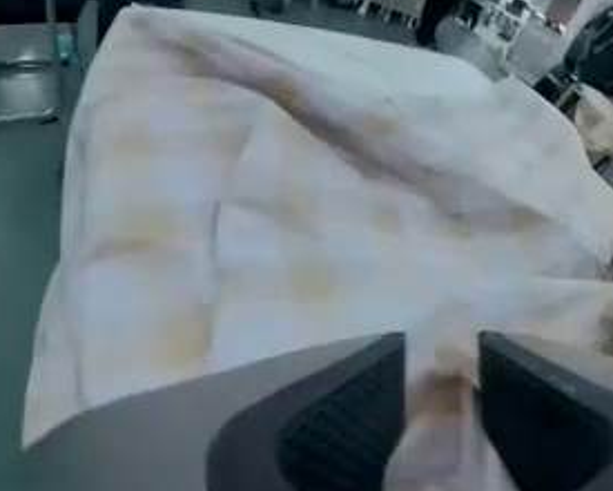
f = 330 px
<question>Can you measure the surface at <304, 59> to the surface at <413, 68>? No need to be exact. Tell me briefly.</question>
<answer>Around 22 cm, point to point.</answer>
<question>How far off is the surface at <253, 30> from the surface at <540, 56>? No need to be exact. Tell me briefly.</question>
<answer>Just about 309 cm.</answer>
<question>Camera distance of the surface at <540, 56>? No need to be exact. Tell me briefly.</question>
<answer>Around 221 cm.</answer>
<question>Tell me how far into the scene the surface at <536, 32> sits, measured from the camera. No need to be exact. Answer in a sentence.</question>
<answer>That's 219 cm.</answer>
